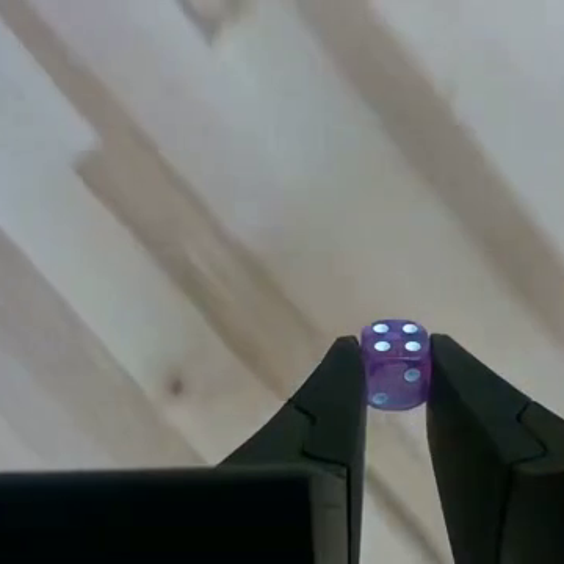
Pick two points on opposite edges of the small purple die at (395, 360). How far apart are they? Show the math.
True size: about 1.8 cm
Edges: (395, 320), (395, 411)
Size in pixels = 411 - 320 = 91 px
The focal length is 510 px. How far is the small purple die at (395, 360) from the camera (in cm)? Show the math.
Distance from the camera = focal length * true size / size in pixels = 510 * 1.8 / 91 = 10.1 cm
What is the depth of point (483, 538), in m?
0.070
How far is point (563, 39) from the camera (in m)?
0.147
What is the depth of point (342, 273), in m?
0.159
